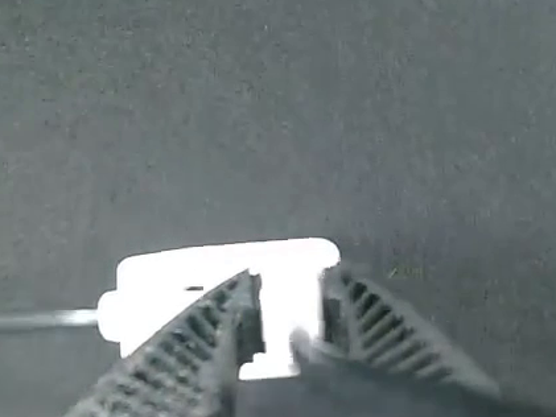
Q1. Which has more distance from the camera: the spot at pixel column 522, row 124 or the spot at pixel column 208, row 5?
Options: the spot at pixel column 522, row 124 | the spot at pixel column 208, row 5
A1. the spot at pixel column 208, row 5

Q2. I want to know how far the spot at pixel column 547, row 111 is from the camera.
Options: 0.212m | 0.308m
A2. 0.212m

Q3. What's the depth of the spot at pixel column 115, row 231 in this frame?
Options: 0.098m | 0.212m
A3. 0.212m

